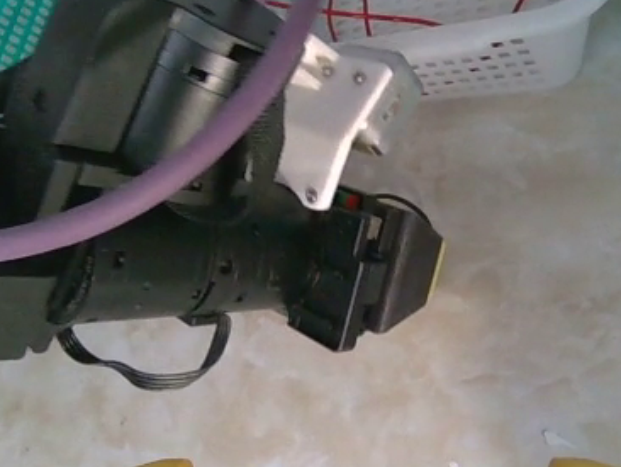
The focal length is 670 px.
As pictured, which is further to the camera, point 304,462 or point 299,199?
point 304,462

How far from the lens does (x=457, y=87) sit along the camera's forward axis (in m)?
0.399

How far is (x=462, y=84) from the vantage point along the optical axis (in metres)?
0.389

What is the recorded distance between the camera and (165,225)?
236 millimetres

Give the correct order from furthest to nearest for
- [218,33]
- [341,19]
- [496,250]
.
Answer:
[341,19]
[496,250]
[218,33]

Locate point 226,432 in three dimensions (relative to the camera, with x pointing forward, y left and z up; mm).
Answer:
(412, 51, -121)

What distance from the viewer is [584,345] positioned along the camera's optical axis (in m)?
0.329

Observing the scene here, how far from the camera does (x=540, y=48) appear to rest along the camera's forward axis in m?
0.326

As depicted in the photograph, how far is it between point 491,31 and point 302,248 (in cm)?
13.7

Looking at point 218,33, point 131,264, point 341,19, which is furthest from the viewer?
point 341,19

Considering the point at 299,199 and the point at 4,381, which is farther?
the point at 4,381

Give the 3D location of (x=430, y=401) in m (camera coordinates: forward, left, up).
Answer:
(0.357, -0.065, -0.091)

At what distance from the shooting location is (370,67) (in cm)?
28.5

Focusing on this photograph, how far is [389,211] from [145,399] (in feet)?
0.804

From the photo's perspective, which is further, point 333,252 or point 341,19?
point 341,19

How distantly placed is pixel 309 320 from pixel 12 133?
14.2cm

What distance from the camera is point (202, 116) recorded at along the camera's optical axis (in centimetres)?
19.9

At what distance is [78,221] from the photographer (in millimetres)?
177

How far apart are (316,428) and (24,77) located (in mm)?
254

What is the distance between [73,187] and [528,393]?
245mm

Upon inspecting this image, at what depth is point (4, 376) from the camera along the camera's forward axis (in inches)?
20.87

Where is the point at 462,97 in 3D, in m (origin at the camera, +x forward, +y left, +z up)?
(0.425, -0.098, 0.088)

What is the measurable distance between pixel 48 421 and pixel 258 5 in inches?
14.74
